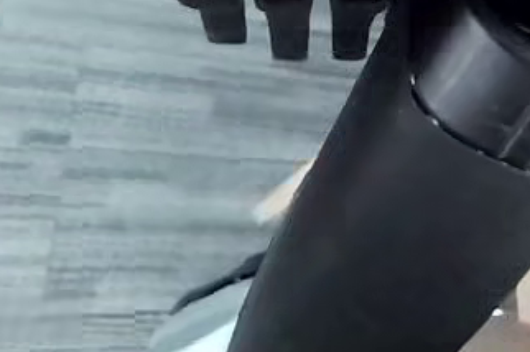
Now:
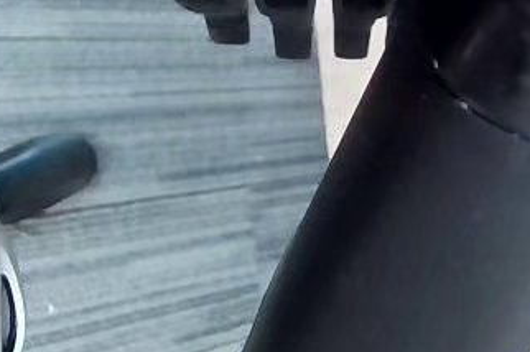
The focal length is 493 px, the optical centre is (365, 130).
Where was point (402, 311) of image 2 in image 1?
moved
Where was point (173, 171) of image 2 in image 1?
hidden
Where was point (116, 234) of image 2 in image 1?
hidden
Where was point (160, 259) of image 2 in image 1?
hidden
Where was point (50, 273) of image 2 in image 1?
hidden
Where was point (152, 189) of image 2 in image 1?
hidden
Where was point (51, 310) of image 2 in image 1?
out of view
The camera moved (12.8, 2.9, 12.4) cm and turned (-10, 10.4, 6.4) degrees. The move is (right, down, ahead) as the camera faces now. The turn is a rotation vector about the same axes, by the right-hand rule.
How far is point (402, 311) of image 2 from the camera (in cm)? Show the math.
In image 1: it moved, so can't triangulate
Depth ≈ 5.8 cm
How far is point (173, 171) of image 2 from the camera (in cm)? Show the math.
In image 1: hidden, so can't triangulate
Depth ≈ 57.5 cm
